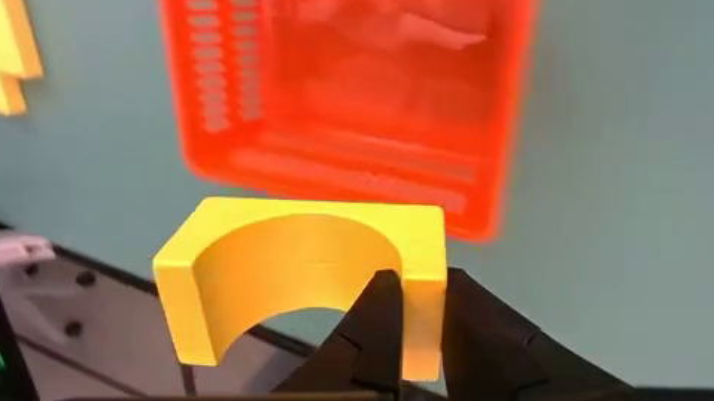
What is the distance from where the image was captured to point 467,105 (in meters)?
0.23

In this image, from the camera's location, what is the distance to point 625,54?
7.59 inches

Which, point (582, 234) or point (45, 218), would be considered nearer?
point (582, 234)

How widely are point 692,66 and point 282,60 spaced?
7.40 inches

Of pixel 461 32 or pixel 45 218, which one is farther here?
pixel 45 218

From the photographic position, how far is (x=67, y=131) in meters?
0.37

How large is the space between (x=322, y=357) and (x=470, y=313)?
2.8 cm

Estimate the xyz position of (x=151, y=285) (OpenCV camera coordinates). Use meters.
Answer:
(-0.168, 0.070, 0.404)

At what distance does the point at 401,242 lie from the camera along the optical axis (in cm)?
10.6

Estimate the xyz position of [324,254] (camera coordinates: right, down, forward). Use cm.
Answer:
(-0.8, 1.3, 12.1)

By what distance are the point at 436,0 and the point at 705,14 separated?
4.13 inches

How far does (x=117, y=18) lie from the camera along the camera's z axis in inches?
11.87

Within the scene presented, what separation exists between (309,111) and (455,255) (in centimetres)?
11.2

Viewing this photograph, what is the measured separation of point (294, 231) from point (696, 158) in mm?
177

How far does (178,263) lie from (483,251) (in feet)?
0.62

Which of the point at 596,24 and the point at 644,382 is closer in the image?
the point at 596,24

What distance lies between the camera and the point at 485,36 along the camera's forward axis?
0.21m

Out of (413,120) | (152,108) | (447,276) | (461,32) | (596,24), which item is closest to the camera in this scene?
(447,276)

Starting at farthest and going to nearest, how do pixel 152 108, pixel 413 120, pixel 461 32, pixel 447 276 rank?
pixel 152 108 > pixel 413 120 > pixel 461 32 > pixel 447 276

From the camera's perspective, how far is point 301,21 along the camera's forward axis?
247mm

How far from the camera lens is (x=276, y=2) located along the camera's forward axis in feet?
0.81

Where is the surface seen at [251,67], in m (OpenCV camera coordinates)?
(-0.055, -0.069, 0.258)

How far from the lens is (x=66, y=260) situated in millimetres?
445
